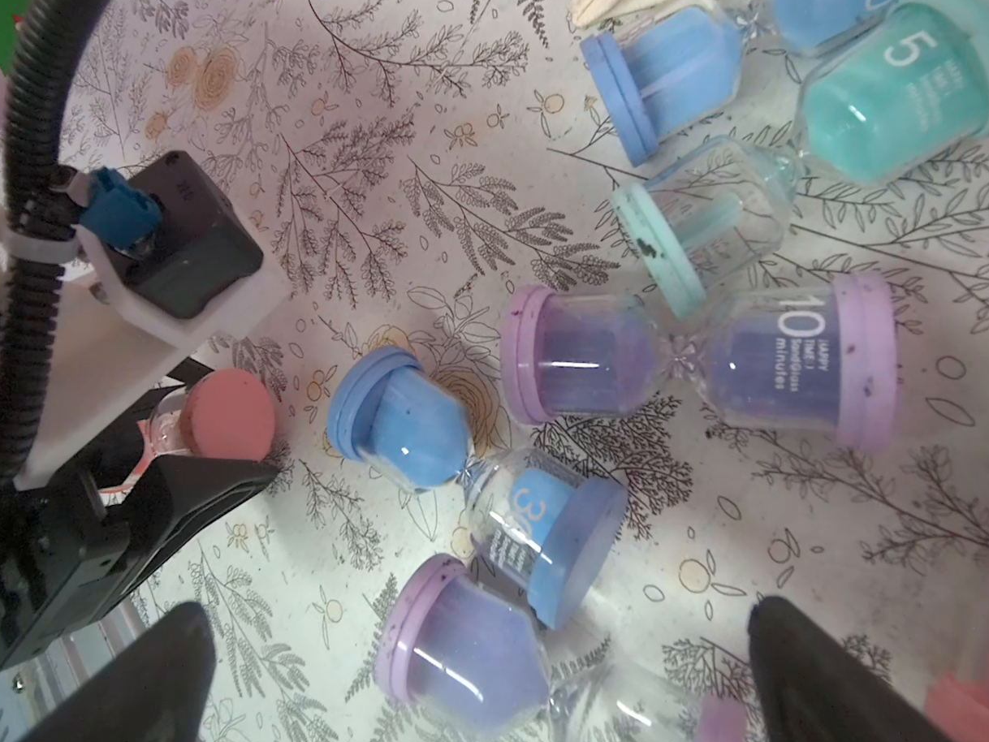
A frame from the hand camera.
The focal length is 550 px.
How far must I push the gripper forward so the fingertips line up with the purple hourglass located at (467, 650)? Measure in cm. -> It's 4.5 cm.
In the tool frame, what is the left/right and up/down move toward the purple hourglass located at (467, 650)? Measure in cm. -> It's 0.4 cm left and 6.9 cm down.
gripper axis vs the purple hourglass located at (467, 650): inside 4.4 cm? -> No
